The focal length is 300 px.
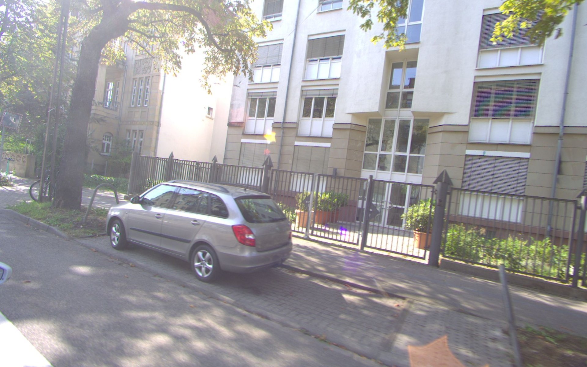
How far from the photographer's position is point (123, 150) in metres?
22.4

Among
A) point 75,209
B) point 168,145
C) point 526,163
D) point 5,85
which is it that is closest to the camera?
point 75,209

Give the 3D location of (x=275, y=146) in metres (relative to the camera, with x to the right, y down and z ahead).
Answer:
(-1.08, -2.44, 17.12)

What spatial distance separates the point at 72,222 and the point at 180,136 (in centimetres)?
1864

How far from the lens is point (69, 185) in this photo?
837 cm

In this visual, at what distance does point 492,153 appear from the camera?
1208cm

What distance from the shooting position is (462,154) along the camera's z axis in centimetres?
1258

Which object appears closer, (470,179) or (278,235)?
(278,235)

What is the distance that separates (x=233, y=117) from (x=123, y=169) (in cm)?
996

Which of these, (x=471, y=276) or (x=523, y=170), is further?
(x=523, y=170)

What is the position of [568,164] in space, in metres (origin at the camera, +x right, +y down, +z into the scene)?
(9.91, -0.96, 10.94)

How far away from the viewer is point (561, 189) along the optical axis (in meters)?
11.0

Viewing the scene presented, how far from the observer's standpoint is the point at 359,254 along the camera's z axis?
7909 mm

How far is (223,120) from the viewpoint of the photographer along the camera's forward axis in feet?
88.9

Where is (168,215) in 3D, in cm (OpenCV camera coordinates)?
(-219, 40, 525)

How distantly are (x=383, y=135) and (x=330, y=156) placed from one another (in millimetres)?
3168

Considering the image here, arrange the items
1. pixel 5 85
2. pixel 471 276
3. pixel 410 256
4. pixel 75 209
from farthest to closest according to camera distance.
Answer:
pixel 5 85 → pixel 75 209 → pixel 410 256 → pixel 471 276

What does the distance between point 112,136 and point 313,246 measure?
76.0 feet

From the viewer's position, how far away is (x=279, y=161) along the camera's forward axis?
665 inches

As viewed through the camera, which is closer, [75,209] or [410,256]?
[410,256]

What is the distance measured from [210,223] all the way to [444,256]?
586 cm

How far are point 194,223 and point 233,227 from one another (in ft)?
2.53

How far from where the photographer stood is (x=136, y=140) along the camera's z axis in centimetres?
2344
